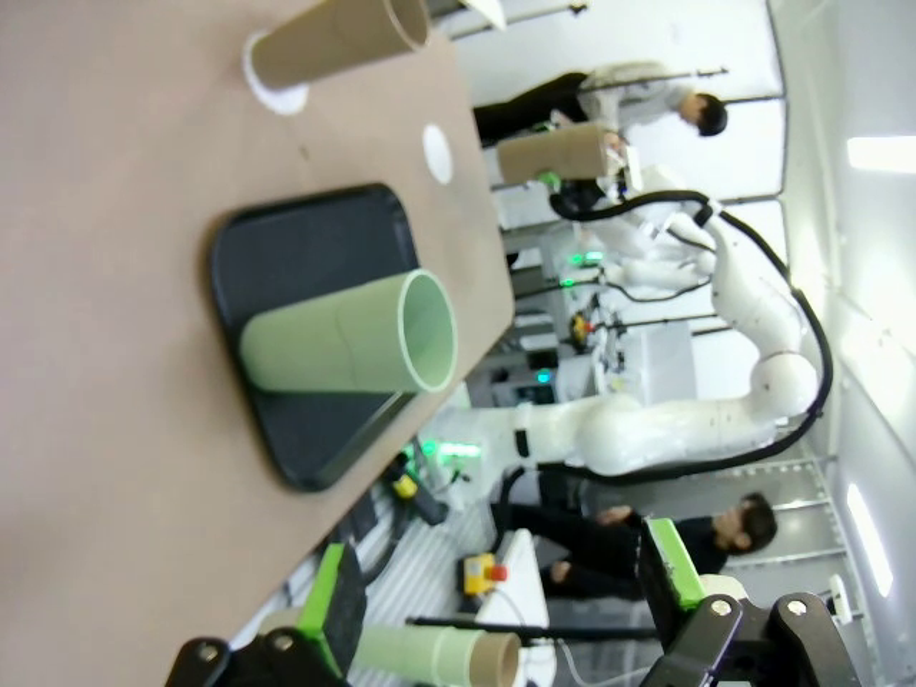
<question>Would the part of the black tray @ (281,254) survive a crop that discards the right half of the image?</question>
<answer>Yes.</answer>
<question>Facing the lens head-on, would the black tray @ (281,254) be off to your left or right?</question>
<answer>Right.</answer>
